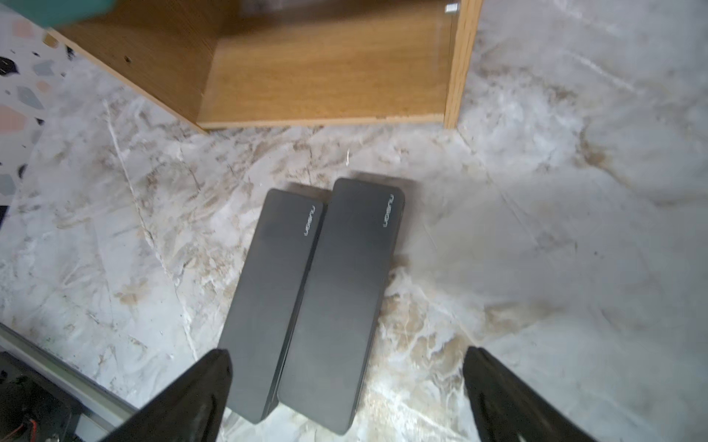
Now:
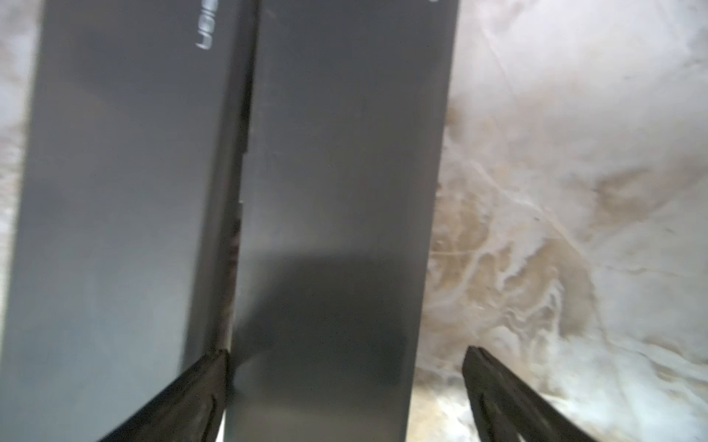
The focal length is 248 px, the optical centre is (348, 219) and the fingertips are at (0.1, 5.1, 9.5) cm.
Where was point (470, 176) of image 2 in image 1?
[414, 292]
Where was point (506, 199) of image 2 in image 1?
[433, 308]
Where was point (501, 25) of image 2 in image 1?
[432, 222]
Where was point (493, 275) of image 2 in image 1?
[425, 349]
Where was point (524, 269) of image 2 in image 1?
[443, 349]
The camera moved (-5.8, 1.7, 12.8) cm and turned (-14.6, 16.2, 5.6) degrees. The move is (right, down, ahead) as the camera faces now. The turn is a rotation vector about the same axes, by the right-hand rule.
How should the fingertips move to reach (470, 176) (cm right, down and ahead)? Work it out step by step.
Same point in image 1: (414, 292)
Lens distortion: small
Without the rotation = (414, 292) rotated by (14.6, -16.2, -5.6) degrees = (344, 222)
Parallax in x = 344 - 470 = -126 px
Pixels from centre = 344 - 348 = -4 px
Depth = (focal length * move right - pixels from centre * move ahead) / parallax = (248 * (-5.8) - (-4) * 12.8) / (-126) = (-1438.4 - (-51.2)) / (-126) = -1387.2 / (-126) = 11.0 cm
Right of the camera = (x - centre x) * depth / focal length = (470 - 348) * 11.0 / 248 = 5.4 cm
Down from the camera = (y - centre y) * depth / focal length = (176 - 219) * 11.0 / 248 = -1.9 cm
From the fingertips = (right, down, depth) - fingertips = (5.4, -1.9, 11.0) - (0.1, 5.1, 9.5) = (5.3, -7.0, 1.5) cm
Would the fingertips close on that exact spot? no
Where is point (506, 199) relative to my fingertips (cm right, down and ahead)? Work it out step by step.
Same point in image 1: (433, 308)
Lens distortion: small
Without the rotation = (433, 308) rotated by (14.6, -16.2, -5.6) degrees = (362, 234)
Parallax in x = 362 - 506 = -144 px
Pixels from centre = 362 - 348 = 14 px
Depth = (focal length * move right - pixels from centre * move ahead) / parallax = (248 * (-5.8) - 14 * 12.8) / (-144) = (-1438.4 - 179.2) / (-144) = -1617.6 / (-144) = 11.2 cm
Right of the camera = (x - centre x) * depth / focal length = (506 - 348) * 11.2 / 248 = 7.1 cm
Down from the camera = (y - centre y) * depth / focal length = (199 - 219) * 11.2 / 248 = -0.9 cm
From the fingertips = (right, down, depth) - fingertips = (7.1, -0.9, 11.2) - (0.1, 5.1, 9.5) = (7.0, -6.0, 1.7) cm
Would the fingertips close on that exact spot? no
